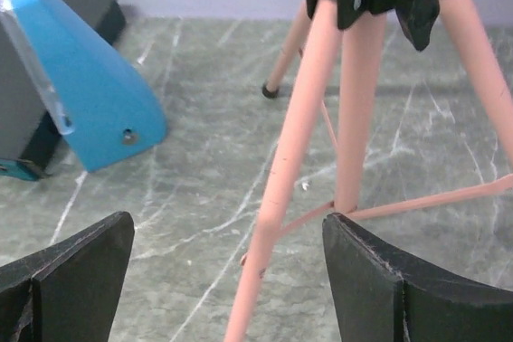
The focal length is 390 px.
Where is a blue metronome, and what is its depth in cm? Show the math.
Position in the image: (98, 96)
Endpoints: (37, 89), (113, 48)
Apparent size = √((113 - 37)² + (89 - 48)²) = 86 px
True size ≈ 8.5 cm
Depth = focal length · true size / apparent size = 390 · 8.5 / 86 = 38.5 cm
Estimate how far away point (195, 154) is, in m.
0.453
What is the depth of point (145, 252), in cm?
40.1
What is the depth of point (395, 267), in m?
0.089
